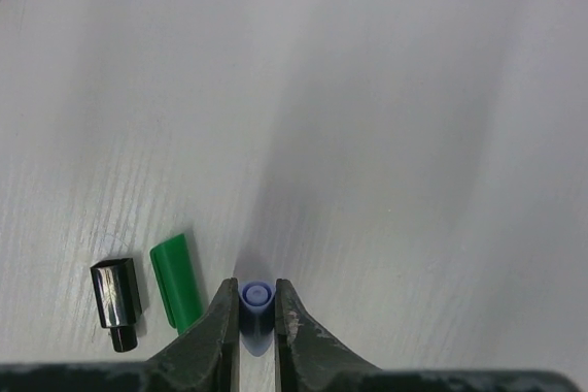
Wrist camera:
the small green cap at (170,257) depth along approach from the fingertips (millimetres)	5
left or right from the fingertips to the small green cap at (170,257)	left
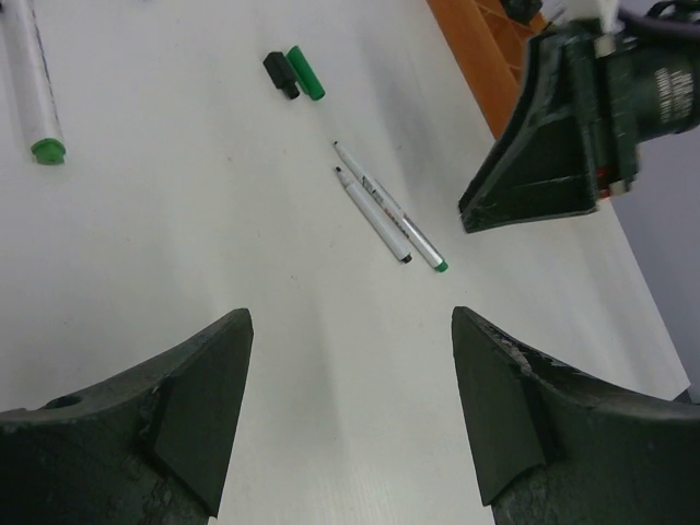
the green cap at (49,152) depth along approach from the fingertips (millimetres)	78
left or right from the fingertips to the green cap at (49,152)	left
